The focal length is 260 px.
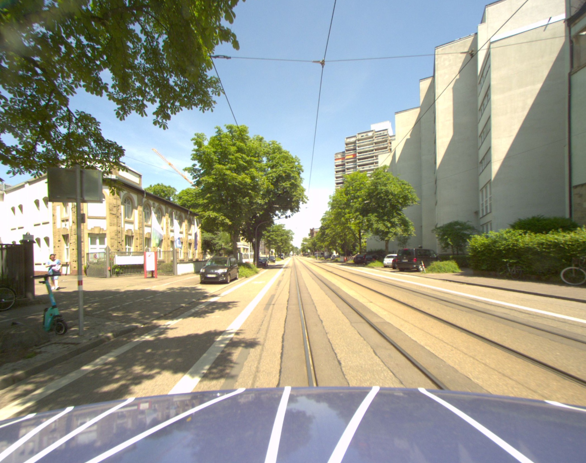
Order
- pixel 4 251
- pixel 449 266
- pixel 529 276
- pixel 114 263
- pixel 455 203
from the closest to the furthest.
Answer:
pixel 4 251
pixel 529 276
pixel 114 263
pixel 449 266
pixel 455 203

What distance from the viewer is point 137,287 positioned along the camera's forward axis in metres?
13.8

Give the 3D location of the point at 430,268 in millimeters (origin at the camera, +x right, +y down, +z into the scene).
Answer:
(10458, 2875, 19861)

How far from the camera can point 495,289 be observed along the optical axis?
1116 centimetres

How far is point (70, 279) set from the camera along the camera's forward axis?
58.5 ft

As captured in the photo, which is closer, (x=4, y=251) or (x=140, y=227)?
(x=4, y=251)

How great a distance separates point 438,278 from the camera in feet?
52.4

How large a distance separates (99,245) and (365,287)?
70.6 ft

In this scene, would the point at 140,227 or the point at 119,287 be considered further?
the point at 140,227

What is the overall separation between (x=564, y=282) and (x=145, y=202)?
3055 centimetres

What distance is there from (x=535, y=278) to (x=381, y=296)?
850 cm

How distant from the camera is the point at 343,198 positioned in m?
43.3

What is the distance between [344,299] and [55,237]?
83.4ft

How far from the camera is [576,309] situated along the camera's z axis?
707cm

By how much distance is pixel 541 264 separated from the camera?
12.0 meters

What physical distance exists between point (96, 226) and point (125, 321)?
18.1m

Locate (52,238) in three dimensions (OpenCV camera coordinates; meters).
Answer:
(-20.78, 0.66, 22.17)

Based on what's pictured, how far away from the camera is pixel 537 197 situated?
2211 centimetres

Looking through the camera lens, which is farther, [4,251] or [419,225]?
[419,225]

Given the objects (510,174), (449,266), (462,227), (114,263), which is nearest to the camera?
(114,263)

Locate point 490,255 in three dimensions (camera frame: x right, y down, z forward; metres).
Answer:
(11.19, 1.44, 14.94)

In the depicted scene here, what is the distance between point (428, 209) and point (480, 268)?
75.4ft

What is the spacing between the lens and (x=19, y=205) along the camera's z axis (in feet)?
85.3
